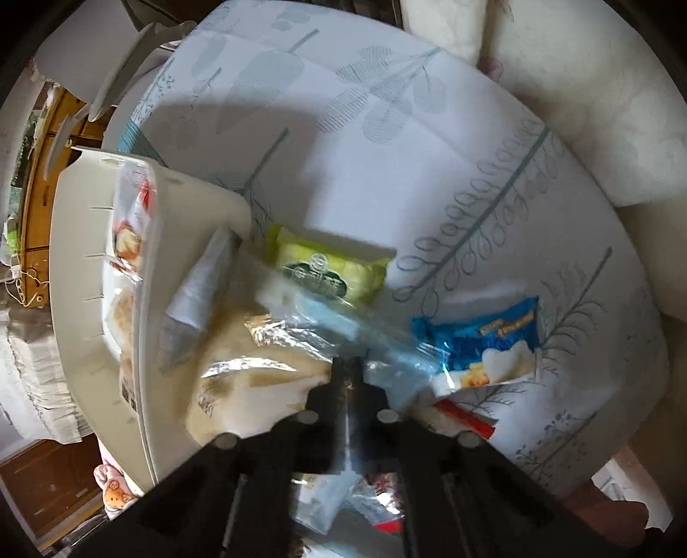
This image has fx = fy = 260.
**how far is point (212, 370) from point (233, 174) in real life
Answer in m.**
about 0.128m

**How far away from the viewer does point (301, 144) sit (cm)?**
about 14.2cm

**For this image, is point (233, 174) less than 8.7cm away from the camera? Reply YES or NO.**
NO

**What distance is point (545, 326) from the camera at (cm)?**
about 12.2cm

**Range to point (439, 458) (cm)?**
about 6.1cm

